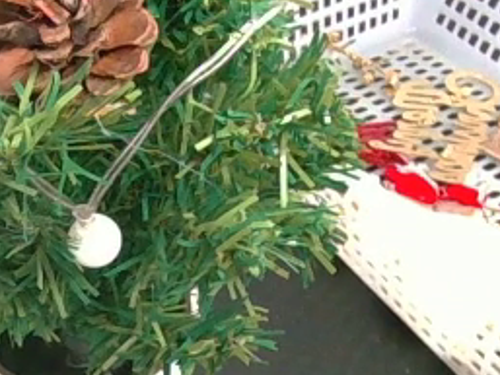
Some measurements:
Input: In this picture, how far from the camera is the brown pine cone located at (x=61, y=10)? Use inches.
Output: Maybe 6.6 inches.
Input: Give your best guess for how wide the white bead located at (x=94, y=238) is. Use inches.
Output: roughly 0.6 inches
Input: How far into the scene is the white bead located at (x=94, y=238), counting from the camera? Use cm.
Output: Around 21.2 centimeters.
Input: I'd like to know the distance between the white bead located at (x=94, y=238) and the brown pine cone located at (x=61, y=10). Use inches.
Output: I get 2.5 inches.
